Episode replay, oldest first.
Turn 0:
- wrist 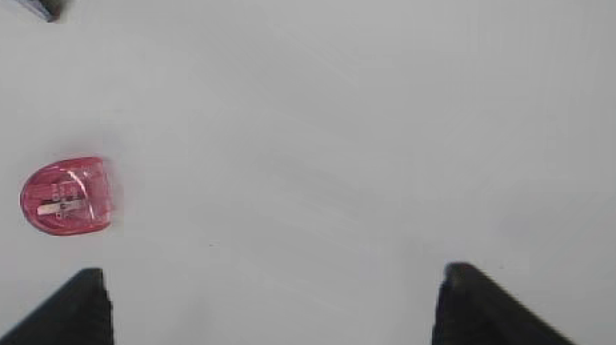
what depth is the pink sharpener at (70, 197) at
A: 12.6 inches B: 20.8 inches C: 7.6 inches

A

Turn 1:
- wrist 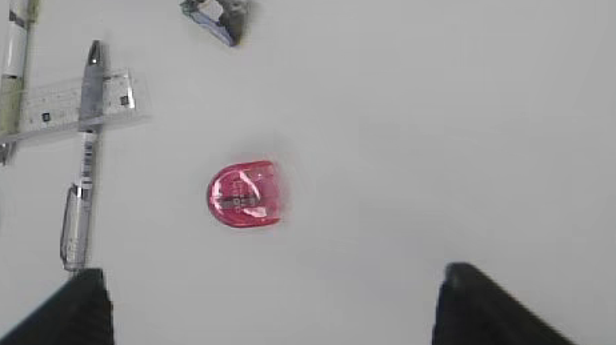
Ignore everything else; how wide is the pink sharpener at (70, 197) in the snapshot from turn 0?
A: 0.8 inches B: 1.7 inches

B

